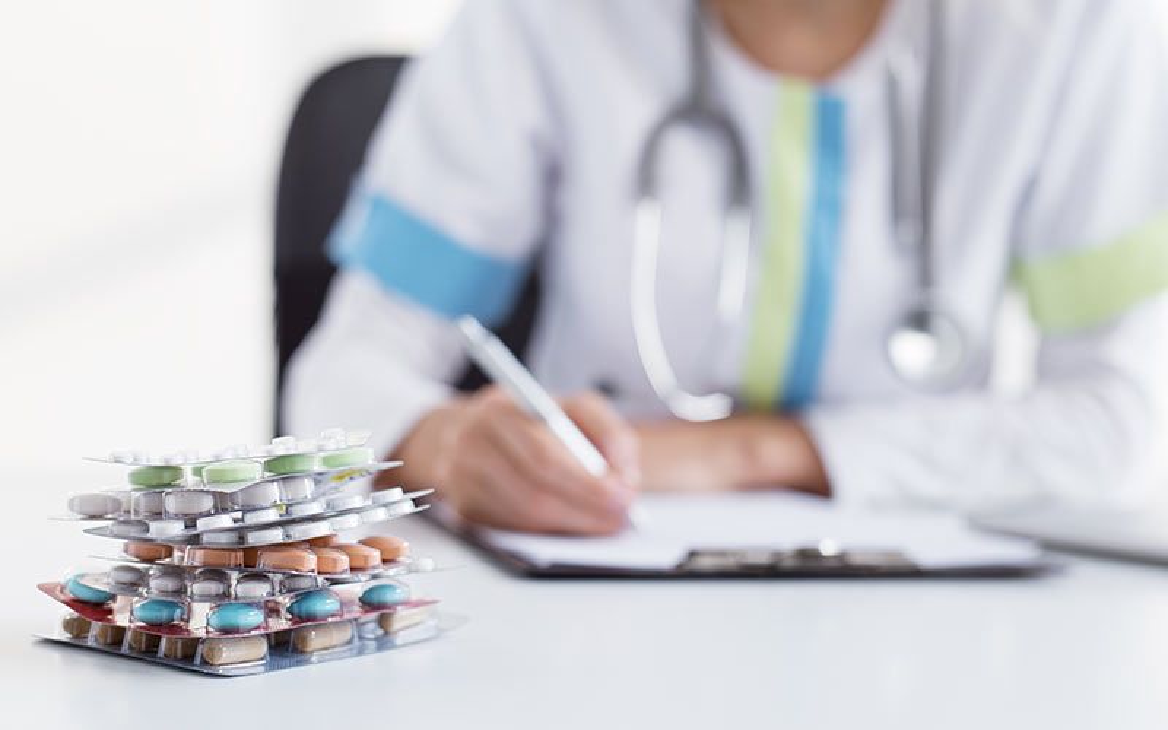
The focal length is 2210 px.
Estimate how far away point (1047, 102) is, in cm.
136.6
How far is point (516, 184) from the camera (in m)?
1.380
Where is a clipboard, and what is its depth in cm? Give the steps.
Position in the image: (762, 545)
Edges: (429, 514), (1056, 567)
Size in pixels = √((1056 − 429)² + (567 − 514)²) = 629 px
Physical size ≈ 28.4 cm
Distance = focal length × physical size ÷ size in pixels = 2210 × 28.4 ÷ 629 = 99.8 cm
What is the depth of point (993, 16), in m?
1.366
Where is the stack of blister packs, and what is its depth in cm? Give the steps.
Position in the image: (247, 561)
Edges: (40, 587), (431, 561)
Size in pixels = √((431 − 40)² + (587 − 561)²) = 392 px
Physical size ≈ 13.4 cm
Distance = focal length × physical size ÷ size in pixels = 2210 × 13.4 ÷ 392 = 75.5 cm
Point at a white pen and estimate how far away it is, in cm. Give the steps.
Position in the image: (527, 392)
Edges: (459, 317), (631, 521)
Size in pixels = √((631 − 459)² + (521 − 317)²) = 267 px
Physical size ≈ 12.6 cm
Distance = focal length × physical size ÷ size in pixels = 2210 × 12.6 ÷ 267 = 104.3 cm
